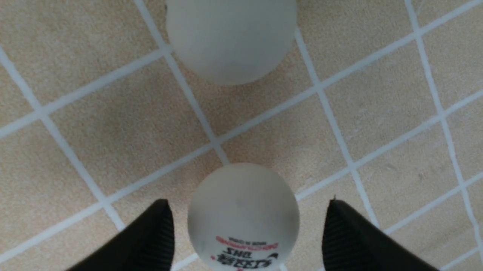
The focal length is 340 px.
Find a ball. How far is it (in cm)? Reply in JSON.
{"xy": [243, 215], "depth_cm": 10.2}
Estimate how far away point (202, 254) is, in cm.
10.8
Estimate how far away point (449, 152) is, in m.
0.161
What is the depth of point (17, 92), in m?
0.114
